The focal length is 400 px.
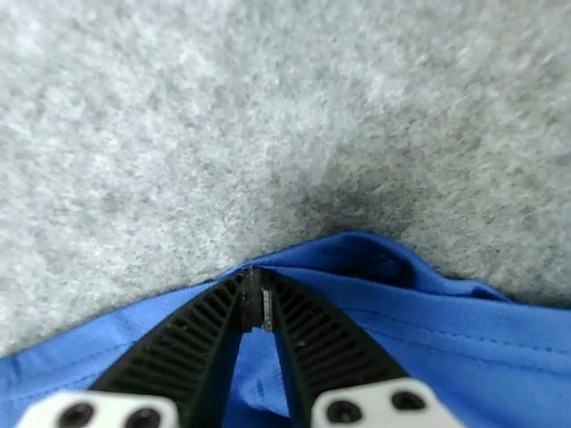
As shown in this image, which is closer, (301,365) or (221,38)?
(301,365)

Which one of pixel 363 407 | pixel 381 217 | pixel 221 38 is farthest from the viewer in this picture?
pixel 381 217

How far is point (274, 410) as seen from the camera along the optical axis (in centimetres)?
17.6

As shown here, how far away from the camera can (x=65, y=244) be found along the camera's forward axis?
0.189 metres

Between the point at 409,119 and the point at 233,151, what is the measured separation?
0.228 ft

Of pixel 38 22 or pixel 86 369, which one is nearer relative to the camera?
pixel 38 22

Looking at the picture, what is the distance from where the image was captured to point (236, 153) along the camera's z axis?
16.3 centimetres

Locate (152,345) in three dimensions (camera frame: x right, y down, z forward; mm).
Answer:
(-28, 31, 94)

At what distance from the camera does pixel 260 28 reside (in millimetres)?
140

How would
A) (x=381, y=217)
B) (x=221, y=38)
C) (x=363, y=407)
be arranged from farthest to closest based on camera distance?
(x=381, y=217)
(x=221, y=38)
(x=363, y=407)

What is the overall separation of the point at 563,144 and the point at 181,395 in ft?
0.550

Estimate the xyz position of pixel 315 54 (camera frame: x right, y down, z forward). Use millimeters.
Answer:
(14, -55, 143)

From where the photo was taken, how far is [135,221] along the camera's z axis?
18.1 centimetres

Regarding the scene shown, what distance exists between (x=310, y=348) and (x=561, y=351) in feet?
0.391

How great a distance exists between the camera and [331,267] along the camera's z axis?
170 millimetres

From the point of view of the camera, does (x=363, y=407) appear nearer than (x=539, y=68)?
Yes

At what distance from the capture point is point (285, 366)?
0.097 metres

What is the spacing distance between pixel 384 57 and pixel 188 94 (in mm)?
72

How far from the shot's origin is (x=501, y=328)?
15.6 centimetres

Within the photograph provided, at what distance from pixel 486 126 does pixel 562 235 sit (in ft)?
0.224

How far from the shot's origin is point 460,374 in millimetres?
163

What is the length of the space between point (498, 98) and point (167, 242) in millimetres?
148

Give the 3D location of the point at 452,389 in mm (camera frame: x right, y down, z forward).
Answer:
(71, 72, 164)
